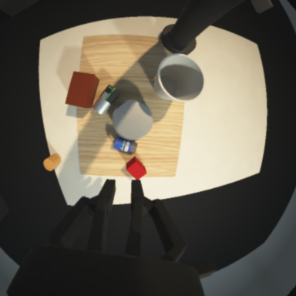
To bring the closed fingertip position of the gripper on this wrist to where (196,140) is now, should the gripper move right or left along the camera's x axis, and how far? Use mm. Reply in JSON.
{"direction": "right", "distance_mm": 155}

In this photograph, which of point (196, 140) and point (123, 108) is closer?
point (123, 108)

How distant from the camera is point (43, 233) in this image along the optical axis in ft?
3.918

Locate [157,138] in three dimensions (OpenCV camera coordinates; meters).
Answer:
(0.023, -0.023, 0.317)

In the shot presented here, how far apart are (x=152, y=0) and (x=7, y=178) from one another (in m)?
2.484

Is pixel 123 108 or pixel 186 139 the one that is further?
pixel 186 139

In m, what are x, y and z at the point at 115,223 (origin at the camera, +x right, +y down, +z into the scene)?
(-0.331, 0.808, 1.239)

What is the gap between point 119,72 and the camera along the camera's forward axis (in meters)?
0.262

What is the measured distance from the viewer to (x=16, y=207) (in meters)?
1.031

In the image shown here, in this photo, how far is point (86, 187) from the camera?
1.079ft

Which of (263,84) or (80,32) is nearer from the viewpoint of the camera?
(80,32)

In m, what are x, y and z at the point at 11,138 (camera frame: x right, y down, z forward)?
(-1.364, -0.100, 0.822)

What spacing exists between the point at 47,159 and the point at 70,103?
15.1 centimetres

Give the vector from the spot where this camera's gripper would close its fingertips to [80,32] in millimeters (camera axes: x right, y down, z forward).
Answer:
(-133, -333, 80)

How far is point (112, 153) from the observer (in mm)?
311

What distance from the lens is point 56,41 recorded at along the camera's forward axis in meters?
0.207

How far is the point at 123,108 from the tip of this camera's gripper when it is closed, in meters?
0.169

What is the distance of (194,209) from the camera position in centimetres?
133.4

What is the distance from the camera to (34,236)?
1.208 metres

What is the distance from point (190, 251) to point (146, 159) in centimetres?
222.3

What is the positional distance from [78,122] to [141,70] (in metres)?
0.189

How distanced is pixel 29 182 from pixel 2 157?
48.4 cm

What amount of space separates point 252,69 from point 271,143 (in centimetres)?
171.8

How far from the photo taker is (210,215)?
1421mm
